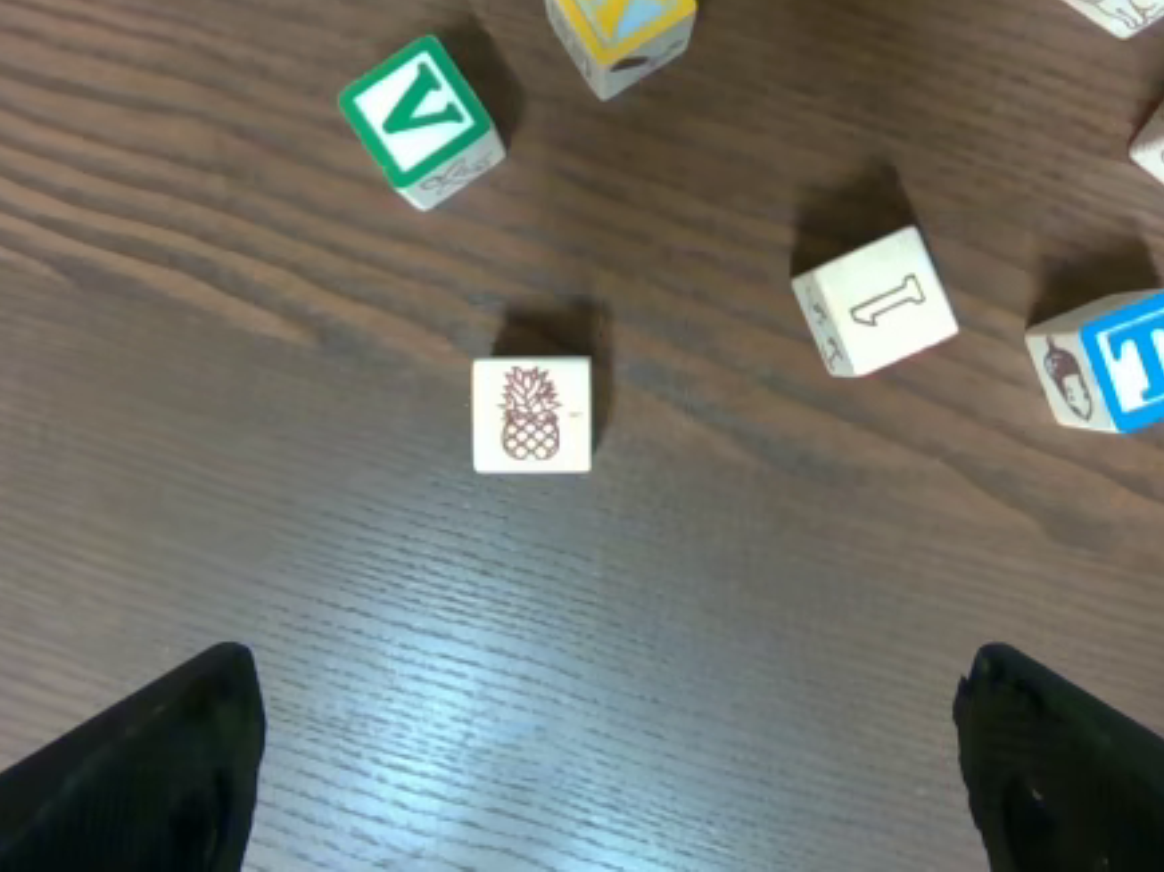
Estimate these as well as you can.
The blue-lettered cube at (1122,359) is the destination. Which way should the green-lettered cube at (416,113) be pushed: left or right?

right

Relative to the photo, should the green-lettered cube at (416,113) be pushed down or up so it arrives at the blue-lettered cube at (1122,359)?

down

From the camera's view, to reach the blue-lettered cube at (1122,359), which way must the pineapple block at (528,389) travel horizontally?

right

Which way, up or down in the image, would the green-lettered cube at (416,113) have to slide to end up at the pineapple block at (528,389)?

down

Is the measured width of the pineapple block at (528,389) below 70 mm? Return a boolean.

true

